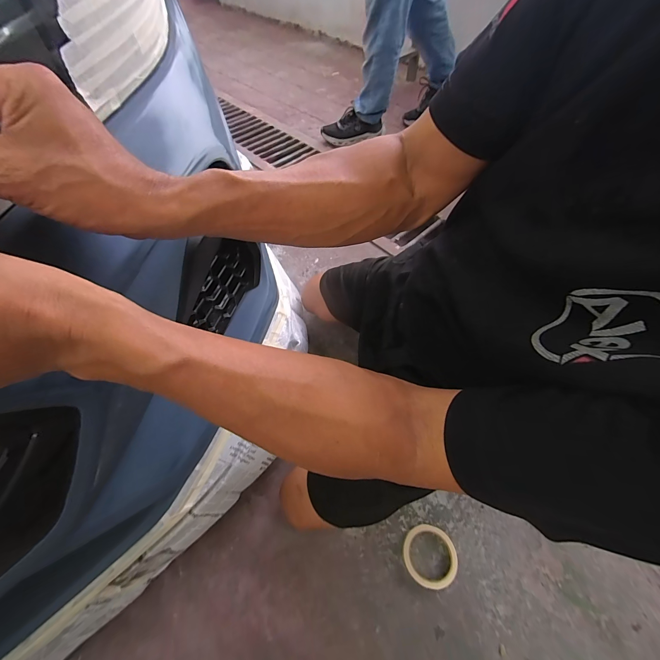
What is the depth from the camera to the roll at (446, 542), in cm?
57.1
